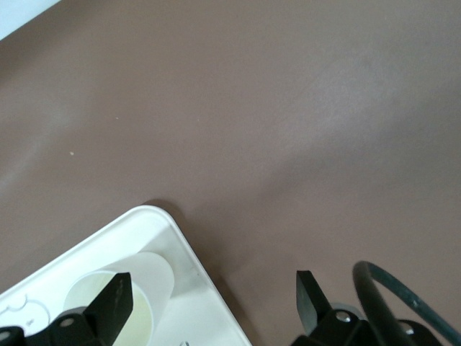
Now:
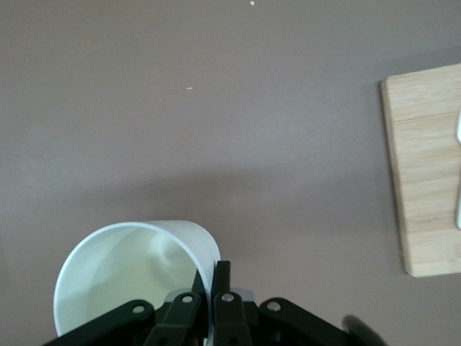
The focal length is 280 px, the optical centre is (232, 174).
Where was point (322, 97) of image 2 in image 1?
out of view
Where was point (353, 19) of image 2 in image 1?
out of view
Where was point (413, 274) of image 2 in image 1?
out of view
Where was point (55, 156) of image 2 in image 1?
[278, 148]
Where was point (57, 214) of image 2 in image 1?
[311, 219]
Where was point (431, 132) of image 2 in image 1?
out of view
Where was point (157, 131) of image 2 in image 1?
[400, 58]
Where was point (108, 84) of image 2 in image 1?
[311, 32]
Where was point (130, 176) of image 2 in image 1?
[388, 129]
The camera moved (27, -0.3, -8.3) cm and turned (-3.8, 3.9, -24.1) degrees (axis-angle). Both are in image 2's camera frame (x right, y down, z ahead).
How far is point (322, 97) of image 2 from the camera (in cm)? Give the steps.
In image 1: out of view, so can't triangulate
Depth by eye ≈ 33.3 cm
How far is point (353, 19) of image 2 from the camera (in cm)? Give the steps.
In image 1: out of view, so can't triangulate
Depth by eye ≈ 32.6 cm
